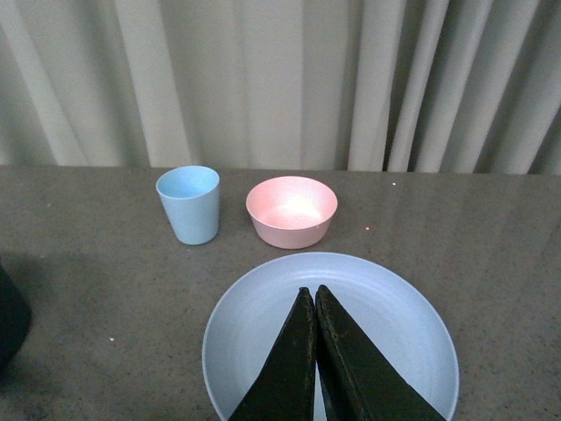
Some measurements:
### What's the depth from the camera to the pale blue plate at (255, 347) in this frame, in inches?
Depth: 13.5 inches.

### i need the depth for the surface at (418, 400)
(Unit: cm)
Approximately 6.1 centimetres.

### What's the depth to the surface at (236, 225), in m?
The surface at (236, 225) sits about 0.510 metres away.

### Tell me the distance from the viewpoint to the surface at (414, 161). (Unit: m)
I'd say 0.639 metres.

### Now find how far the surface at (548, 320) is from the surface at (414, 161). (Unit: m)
Looks like 0.334 metres.

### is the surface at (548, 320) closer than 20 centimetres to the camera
No

